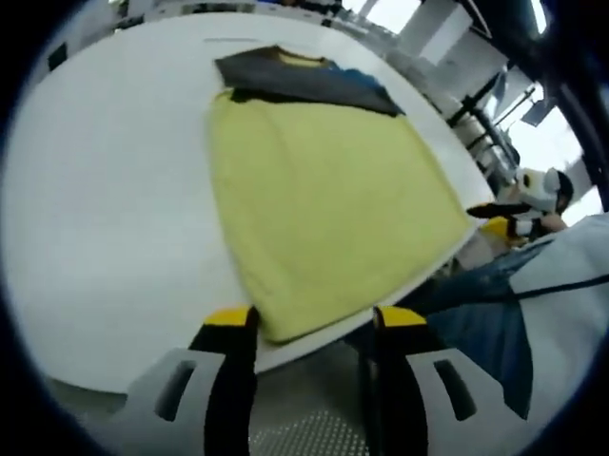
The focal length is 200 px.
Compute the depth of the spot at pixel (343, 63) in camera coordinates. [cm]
41 cm.
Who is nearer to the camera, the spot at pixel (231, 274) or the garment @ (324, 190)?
The spot at pixel (231, 274).
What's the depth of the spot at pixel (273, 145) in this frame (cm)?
18 cm.
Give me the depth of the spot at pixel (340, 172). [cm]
20 cm.
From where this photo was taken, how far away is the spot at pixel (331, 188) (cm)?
19 cm.
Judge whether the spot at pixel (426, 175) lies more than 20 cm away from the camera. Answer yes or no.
Yes.
